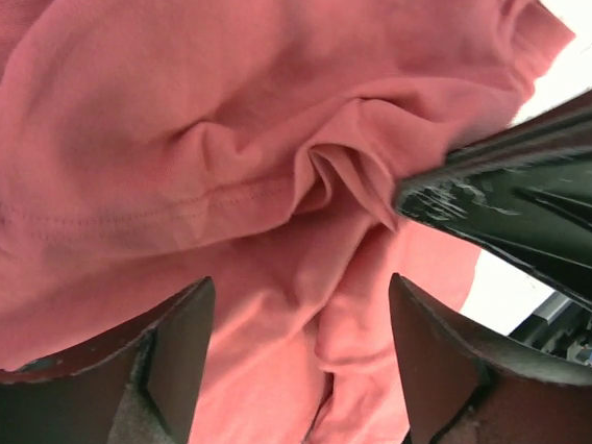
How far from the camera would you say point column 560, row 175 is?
~10.6 cm.
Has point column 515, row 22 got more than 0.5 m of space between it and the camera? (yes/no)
No.
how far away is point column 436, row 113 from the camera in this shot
~14.7 cm.
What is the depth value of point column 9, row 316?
~14.2 cm.
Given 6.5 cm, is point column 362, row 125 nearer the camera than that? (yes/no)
No.
